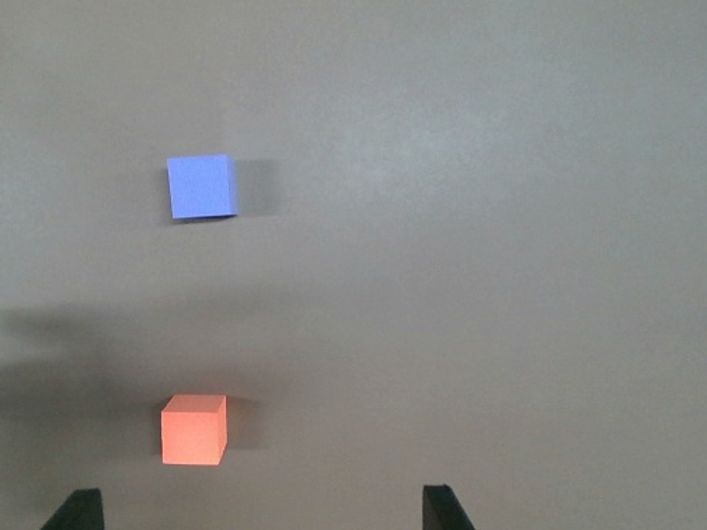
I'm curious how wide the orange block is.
73 mm or so.
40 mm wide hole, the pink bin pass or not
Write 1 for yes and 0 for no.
This image doesn't seem to have a pink bin in it.
